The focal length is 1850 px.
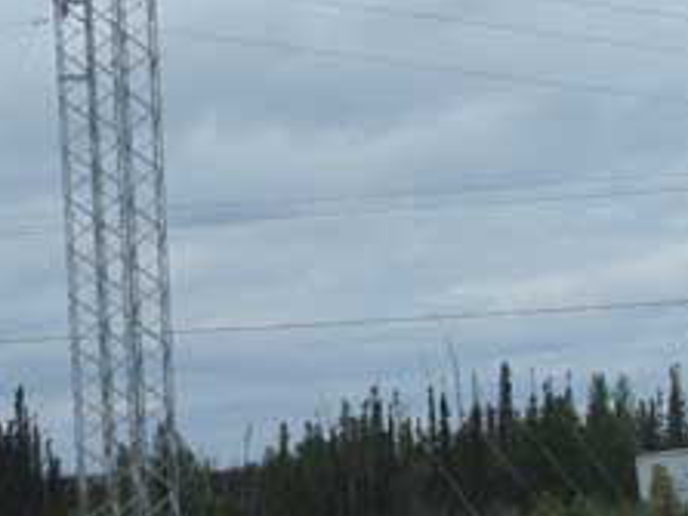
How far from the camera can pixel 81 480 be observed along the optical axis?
35.2 m

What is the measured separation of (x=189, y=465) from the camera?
63893mm

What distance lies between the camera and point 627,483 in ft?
253

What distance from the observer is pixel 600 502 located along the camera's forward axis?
2407 inches

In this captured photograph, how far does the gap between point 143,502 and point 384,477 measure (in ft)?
109

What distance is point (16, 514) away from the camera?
67.6 meters

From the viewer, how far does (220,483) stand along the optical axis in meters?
70.3

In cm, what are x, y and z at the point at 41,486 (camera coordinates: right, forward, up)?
(-1160, 7077, -881)

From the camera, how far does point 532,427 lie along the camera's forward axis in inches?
2908

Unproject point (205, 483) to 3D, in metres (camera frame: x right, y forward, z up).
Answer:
(-4.35, 58.15, -7.06)

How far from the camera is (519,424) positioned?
71.2 meters

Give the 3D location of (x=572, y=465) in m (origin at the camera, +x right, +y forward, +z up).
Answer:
(9.19, 77.49, -8.41)

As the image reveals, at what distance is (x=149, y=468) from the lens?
3388cm
